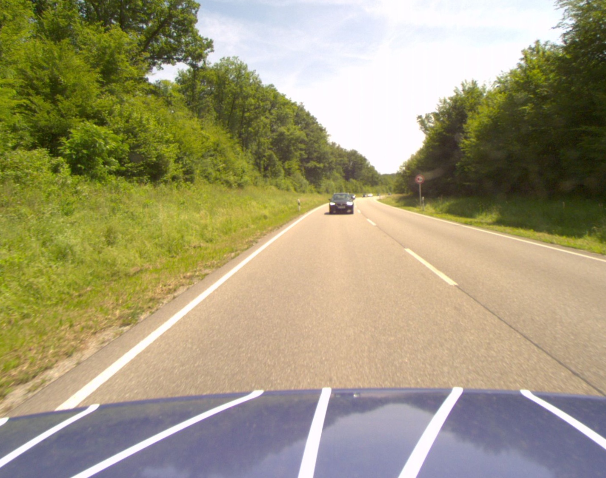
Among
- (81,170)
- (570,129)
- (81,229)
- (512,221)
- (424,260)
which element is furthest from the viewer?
(570,129)

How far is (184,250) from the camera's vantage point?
37.4ft

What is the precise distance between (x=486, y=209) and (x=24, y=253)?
2408 centimetres

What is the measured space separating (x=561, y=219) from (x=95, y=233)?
58.4 feet

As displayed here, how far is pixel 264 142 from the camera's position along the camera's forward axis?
64.5m

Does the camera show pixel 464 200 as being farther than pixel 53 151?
Yes

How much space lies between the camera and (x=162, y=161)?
69.5 feet

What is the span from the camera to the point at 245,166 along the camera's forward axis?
3796cm

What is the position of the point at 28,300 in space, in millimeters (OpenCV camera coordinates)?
(-4051, 867, 6185)

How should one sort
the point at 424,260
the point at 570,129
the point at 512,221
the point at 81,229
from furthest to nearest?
the point at 570,129, the point at 512,221, the point at 81,229, the point at 424,260

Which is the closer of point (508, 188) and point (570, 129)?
point (570, 129)

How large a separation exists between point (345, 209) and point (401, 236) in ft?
48.7

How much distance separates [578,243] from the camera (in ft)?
39.6

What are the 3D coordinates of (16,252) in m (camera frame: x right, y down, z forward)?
(-5.78, 0.22, 8.37)

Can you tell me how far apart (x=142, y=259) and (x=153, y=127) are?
13.9m

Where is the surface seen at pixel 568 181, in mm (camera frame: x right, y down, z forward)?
(16068, -3465, 22063)

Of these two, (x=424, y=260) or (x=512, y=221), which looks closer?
(x=424, y=260)

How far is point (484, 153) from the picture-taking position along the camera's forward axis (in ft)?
101

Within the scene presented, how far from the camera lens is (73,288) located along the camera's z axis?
6.99 meters

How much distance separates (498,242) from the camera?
12026 mm

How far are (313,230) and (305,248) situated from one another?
531 centimetres

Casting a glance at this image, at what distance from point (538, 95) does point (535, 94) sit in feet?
1.03

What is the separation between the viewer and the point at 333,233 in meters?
15.7
